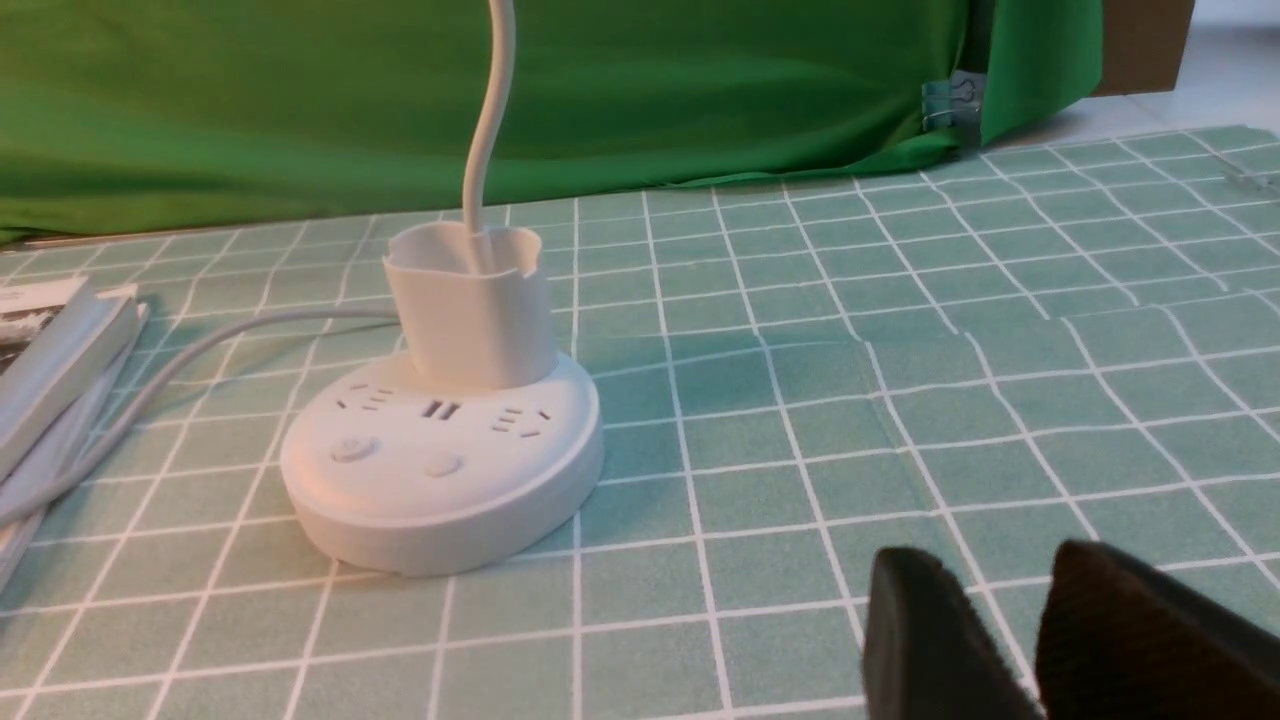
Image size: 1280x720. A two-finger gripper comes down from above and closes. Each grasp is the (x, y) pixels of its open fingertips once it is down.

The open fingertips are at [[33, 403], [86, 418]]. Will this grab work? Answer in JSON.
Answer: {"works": false, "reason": "misses"}

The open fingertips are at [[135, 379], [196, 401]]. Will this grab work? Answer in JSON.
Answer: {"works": true}

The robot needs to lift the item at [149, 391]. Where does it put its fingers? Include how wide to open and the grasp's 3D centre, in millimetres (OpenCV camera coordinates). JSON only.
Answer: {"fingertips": [[139, 385], [176, 402]], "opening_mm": 32, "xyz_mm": [-250, 9, 456]}

